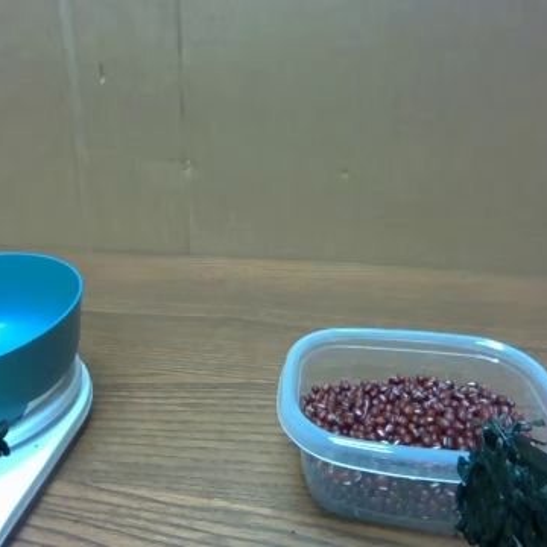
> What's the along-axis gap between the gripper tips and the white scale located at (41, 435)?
7.0 in
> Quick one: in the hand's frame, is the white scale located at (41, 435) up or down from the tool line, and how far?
down: 6.4 in
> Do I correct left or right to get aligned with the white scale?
left
